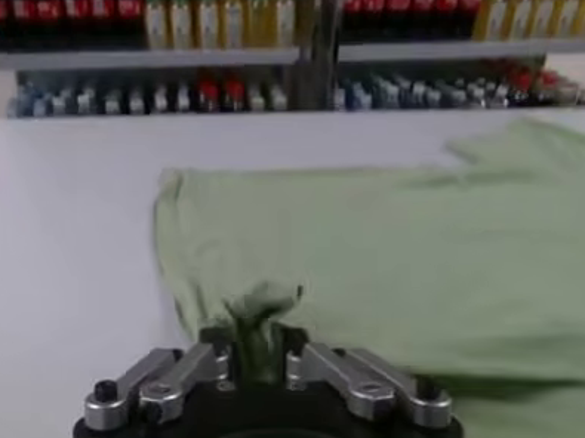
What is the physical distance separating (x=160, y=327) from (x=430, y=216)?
0.264 metres

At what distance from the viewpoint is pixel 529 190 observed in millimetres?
515

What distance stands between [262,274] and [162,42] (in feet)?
3.701

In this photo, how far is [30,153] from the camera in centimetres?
51.3

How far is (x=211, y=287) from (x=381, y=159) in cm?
29.4

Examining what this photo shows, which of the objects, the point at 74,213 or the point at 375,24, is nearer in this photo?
the point at 74,213

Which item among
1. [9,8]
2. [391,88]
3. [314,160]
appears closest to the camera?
[314,160]

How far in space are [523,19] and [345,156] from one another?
1.217 metres

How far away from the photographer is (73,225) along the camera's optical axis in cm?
39.7

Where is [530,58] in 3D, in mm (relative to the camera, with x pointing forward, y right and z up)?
(1828, 829, 565)

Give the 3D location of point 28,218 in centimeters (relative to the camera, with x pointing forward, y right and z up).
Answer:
(40.1, -23.2, 0.1)

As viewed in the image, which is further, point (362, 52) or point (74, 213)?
point (362, 52)

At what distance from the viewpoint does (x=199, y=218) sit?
0.416 metres

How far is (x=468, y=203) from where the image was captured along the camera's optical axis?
0.484 metres

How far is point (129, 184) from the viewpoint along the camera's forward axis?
1.541 ft

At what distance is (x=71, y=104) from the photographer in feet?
4.327

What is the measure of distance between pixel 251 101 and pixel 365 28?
1.268 feet

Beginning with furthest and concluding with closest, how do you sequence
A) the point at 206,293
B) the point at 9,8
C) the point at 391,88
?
the point at 391,88 → the point at 9,8 → the point at 206,293

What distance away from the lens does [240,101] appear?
1431mm

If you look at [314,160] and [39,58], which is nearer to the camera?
[314,160]

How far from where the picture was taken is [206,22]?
130.8cm

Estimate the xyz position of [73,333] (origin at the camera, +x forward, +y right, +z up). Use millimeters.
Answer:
(295, -140, -74)

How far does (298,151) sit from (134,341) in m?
0.320
